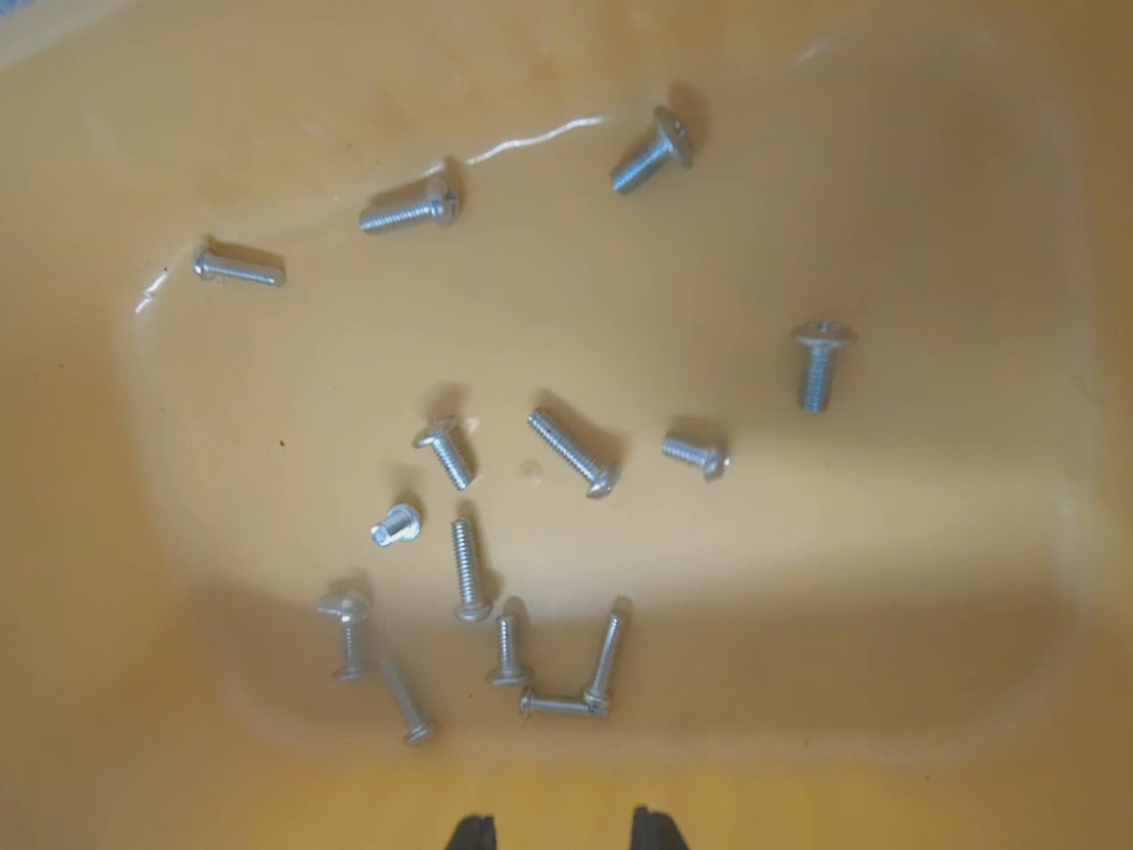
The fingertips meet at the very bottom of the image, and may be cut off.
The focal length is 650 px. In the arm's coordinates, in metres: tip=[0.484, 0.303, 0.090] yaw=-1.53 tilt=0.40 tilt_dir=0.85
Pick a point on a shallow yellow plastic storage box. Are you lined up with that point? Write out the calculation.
Shallow yellow plastic storage box: at (1062, 722)
Spot straight below the gripper: (645, 646)
Gap right in the image ≈ 0.086 m
Gap up in the image ≈ -0.004 m
Image right, in the arm's axes = (cos(yaw), sin(yaw)) = (cos(-1.53), sin(-1.53)) = (0.041, -0.999)
Image up, in the arm's axes = (-sin(yaw), cos(yaw)) = (0.999, 0.041)
Move = gap right * image right + gap up * image up = 0.086 * (0.041, -0.999) + (-0.004) * (0.999, 0.041) = (0.000, -0.086) m
Goal = tip + move = (0.484, 0.303) + (0.000, -0.086) = (0.484, 0.217) m
Length of the move = sqrt(0.000^2 + (-0.086)^2) = 0.086 m
Lined up (within 0.02 m)? 0.086 >= 0.02, so no
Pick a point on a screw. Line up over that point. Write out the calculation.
Screw: at (663, 144)
Spot straight below the gripper: (645, 646)
Gap right in the image ≈ 0.002 m
Gap up in the image ≈ 0.103 m
Image right, in the arm's axes = (cos(yaw), sin(yaw)) = (cos(-1.53), sin(-1.53)) = (0.041, -0.999)
Image up, in the arm's axes = (-sin(yaw), cos(yaw)) = (0.999, 0.041)
Move = gap right * image right + gap up * image up = 0.002 * (0.041, -0.999) + 0.103 * (0.999, 0.041) = (0.103, 0.002) m
Goal = tip + move = (0.484, 0.303) + (0.103, 0.002) = (0.587, 0.305) m
Length of the move = sqrt(0.103^2 + 0.002^2) = 0.103 m
Already lined up (within 0.02 m)? 0.103 >= 0.02, so no
